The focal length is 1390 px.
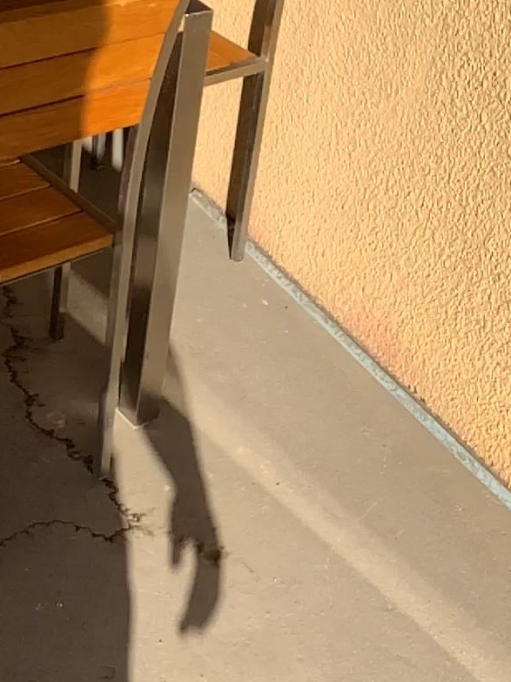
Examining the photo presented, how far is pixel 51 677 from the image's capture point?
1888 mm

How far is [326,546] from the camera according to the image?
2.17 metres

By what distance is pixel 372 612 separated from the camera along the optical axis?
6.79 ft

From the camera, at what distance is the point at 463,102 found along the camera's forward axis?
7.24ft

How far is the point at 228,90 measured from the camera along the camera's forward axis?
282cm

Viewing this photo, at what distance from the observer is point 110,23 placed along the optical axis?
169 centimetres

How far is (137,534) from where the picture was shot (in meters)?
2.13

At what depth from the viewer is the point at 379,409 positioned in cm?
247

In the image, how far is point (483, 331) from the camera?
2.31m
